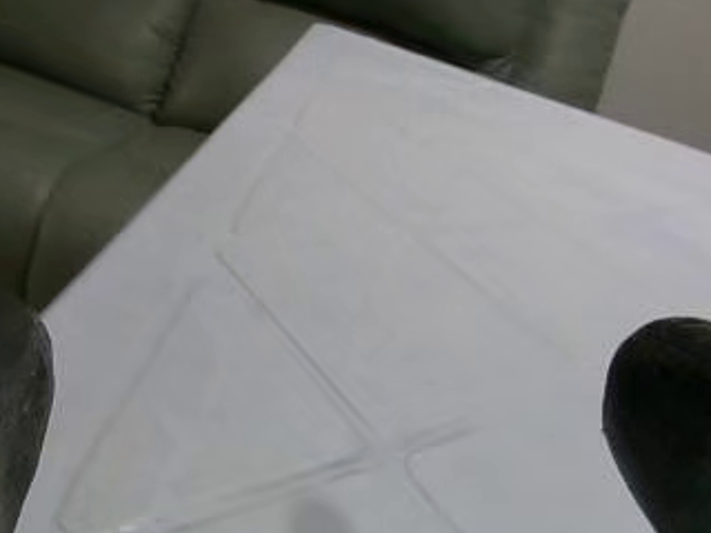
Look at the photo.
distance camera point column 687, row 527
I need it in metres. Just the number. 0.090
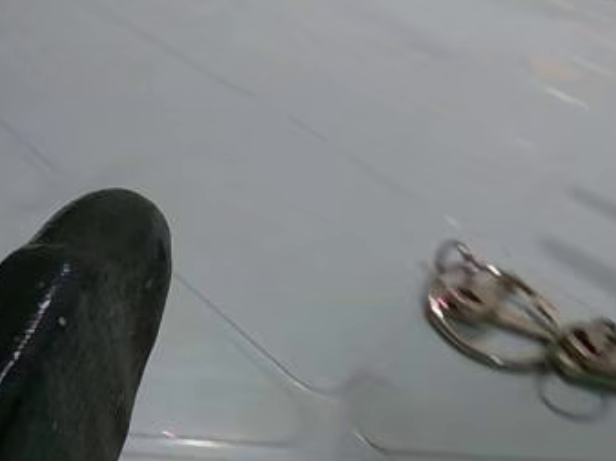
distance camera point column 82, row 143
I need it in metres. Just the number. 0.266
